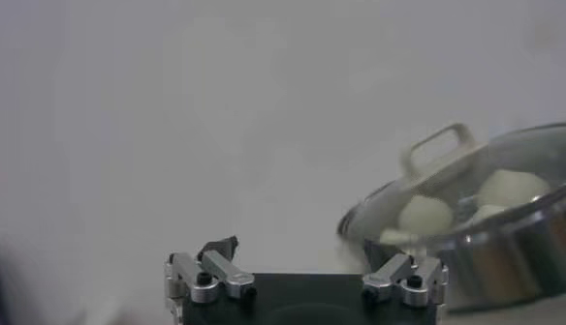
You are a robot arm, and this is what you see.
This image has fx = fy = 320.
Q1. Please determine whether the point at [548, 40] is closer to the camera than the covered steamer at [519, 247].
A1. no

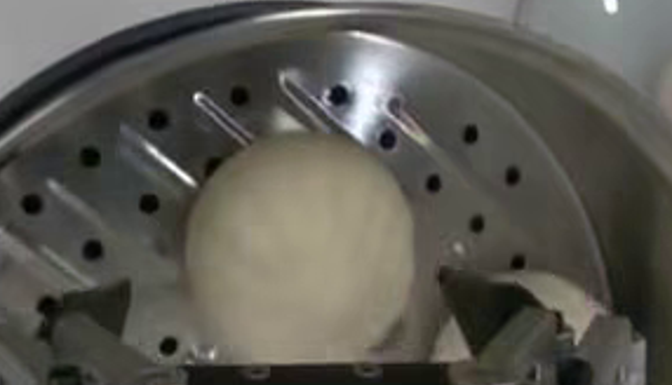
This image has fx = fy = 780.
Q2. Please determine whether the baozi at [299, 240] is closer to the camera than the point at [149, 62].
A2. no

